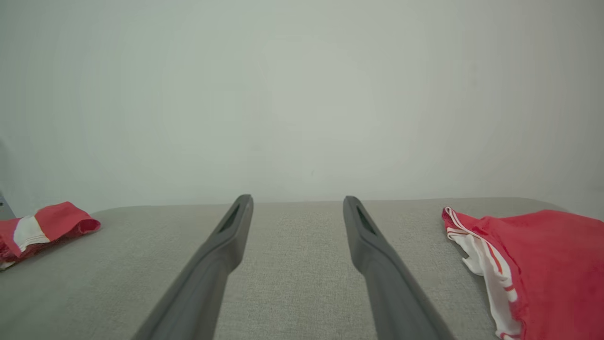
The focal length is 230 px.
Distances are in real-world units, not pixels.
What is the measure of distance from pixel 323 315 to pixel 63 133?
3.373 ft

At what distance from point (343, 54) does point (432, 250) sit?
453 mm

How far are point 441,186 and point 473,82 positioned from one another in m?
0.262

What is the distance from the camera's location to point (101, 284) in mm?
292

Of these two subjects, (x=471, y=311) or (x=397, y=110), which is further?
(x=397, y=110)

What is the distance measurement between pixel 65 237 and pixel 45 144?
0.637m

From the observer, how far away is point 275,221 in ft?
1.308

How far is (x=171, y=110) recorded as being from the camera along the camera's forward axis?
2.182ft

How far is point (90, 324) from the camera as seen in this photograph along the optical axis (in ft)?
0.780

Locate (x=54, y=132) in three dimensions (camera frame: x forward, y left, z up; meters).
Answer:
(0.768, 0.855, 0.127)

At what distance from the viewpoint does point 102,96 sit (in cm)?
68.7

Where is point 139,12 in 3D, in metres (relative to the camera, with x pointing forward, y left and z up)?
(0.588, 0.423, 0.412)

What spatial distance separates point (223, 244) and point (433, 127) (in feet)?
2.012

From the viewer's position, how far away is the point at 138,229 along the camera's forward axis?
423 mm

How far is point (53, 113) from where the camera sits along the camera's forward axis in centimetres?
74.1

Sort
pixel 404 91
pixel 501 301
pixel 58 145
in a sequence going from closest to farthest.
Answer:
pixel 501 301
pixel 404 91
pixel 58 145

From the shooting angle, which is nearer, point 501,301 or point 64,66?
point 501,301

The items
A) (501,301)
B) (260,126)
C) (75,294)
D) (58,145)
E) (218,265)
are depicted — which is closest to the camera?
(218,265)

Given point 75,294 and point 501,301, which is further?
point 75,294

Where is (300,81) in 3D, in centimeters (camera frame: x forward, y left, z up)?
(57.7, 0.0, 21.9)

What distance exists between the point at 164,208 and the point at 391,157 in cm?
55.8

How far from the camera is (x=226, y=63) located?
0.595 m

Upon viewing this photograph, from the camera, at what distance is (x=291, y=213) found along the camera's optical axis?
42.3cm
